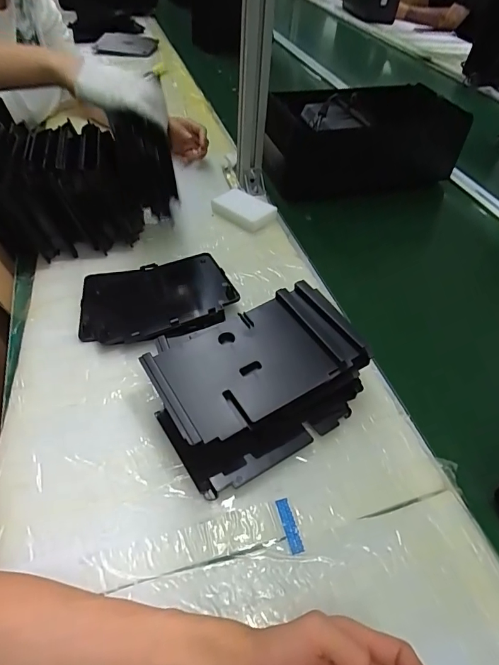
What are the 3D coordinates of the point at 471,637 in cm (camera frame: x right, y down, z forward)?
(17.4, 23.9, 33.8)

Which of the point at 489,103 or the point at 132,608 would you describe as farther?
the point at 489,103

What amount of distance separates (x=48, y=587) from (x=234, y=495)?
6.72 inches

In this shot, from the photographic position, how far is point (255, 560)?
0.379 meters

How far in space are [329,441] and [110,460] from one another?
227 millimetres

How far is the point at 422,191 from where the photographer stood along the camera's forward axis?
2.848 ft

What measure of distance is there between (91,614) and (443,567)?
11.36 inches

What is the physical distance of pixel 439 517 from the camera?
40.6 centimetres

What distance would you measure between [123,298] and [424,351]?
0.658 meters

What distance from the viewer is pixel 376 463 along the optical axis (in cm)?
44.3

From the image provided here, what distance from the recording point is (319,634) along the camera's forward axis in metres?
0.274

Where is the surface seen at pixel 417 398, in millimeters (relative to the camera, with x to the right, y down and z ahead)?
(366, 145, 942)

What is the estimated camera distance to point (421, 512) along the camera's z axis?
0.410 metres

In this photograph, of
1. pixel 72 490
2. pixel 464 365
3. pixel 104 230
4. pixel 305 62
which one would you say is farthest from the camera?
pixel 305 62

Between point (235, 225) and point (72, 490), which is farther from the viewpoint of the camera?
point (235, 225)

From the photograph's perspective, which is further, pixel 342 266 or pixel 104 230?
pixel 342 266

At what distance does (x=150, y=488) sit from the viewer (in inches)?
16.66

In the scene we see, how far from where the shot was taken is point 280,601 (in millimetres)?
358

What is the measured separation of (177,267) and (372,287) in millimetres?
475

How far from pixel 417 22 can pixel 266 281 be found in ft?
6.167

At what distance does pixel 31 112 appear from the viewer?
39.92 inches

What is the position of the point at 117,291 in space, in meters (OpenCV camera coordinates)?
(-0.190, -0.059, 0.621)

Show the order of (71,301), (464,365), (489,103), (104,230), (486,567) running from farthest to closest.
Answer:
(489,103), (464,365), (104,230), (71,301), (486,567)
